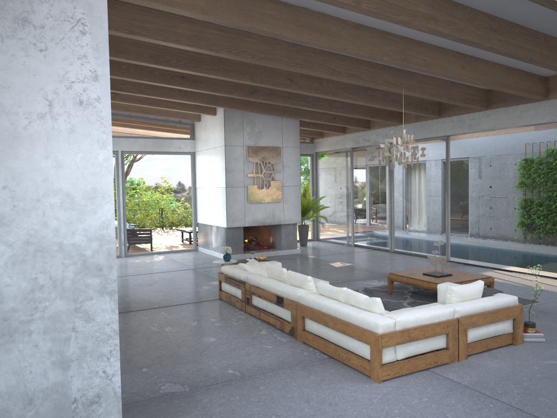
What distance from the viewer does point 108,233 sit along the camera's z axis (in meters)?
2.21

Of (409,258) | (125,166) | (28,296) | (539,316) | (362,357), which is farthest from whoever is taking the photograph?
(125,166)

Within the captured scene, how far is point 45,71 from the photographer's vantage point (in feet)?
6.77

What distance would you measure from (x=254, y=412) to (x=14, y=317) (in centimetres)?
218

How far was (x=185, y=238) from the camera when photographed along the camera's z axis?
13.0 m

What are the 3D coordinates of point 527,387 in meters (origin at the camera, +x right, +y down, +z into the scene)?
(2.08, 1.49, 4.03)

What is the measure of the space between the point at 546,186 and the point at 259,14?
33.2 feet

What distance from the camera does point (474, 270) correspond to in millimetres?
9393

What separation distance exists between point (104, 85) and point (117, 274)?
8231mm

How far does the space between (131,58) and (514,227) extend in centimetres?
1136

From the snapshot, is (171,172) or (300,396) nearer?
(300,396)

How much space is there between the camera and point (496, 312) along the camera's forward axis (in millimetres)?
4894

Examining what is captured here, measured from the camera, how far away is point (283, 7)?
5817 millimetres

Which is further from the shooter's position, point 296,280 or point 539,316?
point 539,316

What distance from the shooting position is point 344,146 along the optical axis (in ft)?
44.3

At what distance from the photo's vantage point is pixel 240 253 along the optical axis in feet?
38.1

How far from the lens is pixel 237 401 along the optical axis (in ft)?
12.7

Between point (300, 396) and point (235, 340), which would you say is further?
point (235, 340)

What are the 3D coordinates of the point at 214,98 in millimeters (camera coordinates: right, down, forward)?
(-1378, -2386, 10399)

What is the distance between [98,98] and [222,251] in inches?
379

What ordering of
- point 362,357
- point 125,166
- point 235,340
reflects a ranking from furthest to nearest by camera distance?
point 125,166
point 235,340
point 362,357

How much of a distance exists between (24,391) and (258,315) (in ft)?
14.1

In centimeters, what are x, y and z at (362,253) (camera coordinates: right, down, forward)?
(208, 111, 1196)
